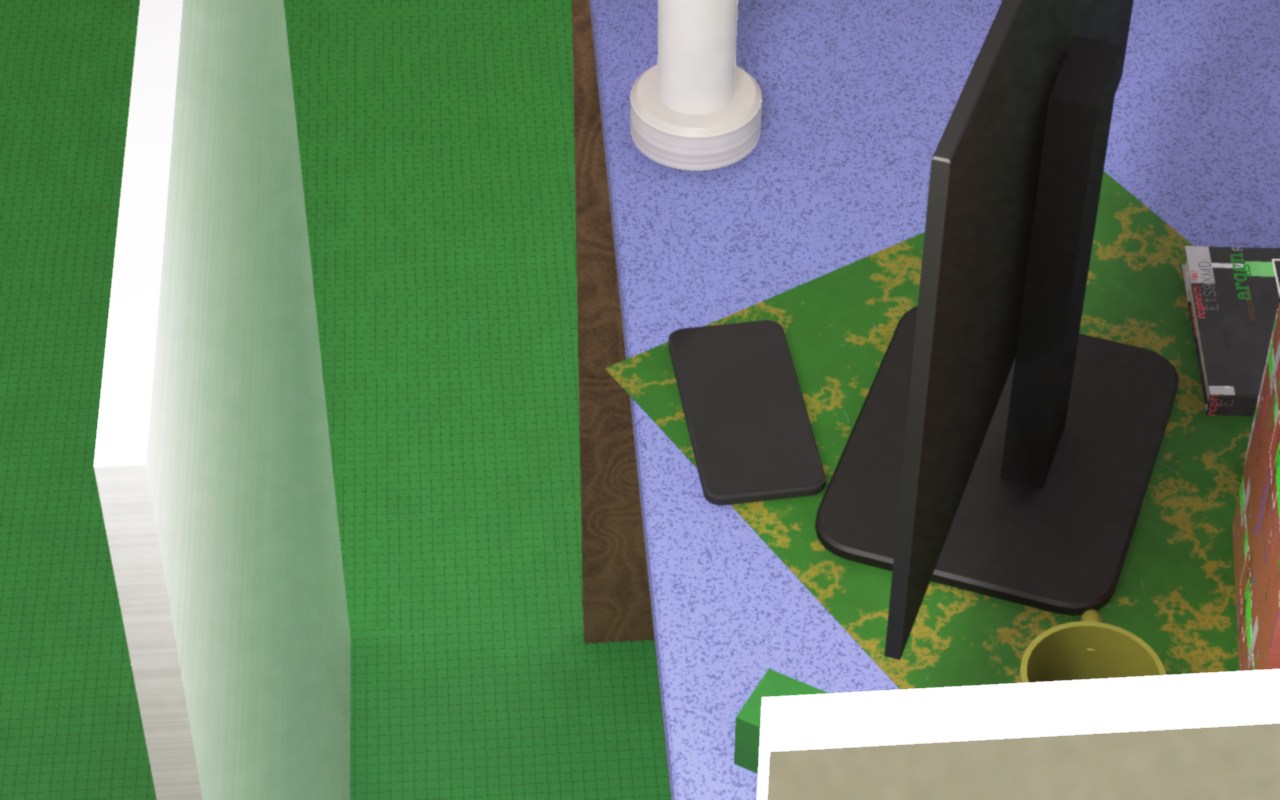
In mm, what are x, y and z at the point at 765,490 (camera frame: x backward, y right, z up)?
(-1562, 71, -51)

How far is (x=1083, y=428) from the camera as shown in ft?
5.237

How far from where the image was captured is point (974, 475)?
1.568 meters

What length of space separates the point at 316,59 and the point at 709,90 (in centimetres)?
144.1

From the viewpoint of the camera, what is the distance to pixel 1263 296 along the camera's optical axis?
167.1 centimetres

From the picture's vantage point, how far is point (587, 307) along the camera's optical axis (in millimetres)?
2213

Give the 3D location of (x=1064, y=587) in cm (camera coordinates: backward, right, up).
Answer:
(-150.6, 23.1, -10.2)

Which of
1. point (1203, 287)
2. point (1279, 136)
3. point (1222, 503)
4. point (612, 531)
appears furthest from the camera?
point (612, 531)

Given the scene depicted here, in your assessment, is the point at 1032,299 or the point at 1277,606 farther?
the point at 1032,299

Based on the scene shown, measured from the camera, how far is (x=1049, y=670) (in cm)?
137.3

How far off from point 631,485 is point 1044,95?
3.375ft

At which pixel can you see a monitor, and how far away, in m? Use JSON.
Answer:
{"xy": [989, 312], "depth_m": 1.368}

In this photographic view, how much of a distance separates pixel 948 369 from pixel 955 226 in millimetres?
103

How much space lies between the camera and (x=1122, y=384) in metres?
1.623

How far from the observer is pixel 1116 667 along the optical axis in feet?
4.492

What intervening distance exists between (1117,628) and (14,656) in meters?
1.381

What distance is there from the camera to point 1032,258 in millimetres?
1453

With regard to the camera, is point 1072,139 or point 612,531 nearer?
point 1072,139
